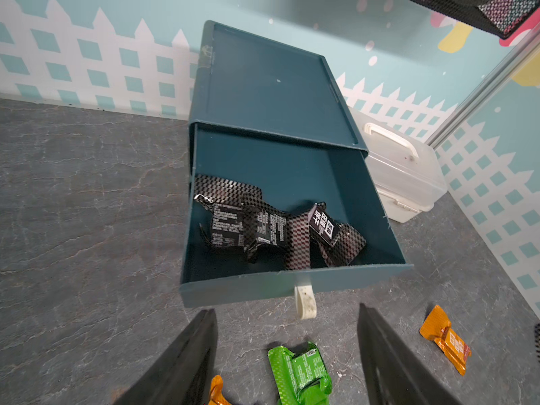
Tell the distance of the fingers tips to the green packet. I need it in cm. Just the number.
25.6

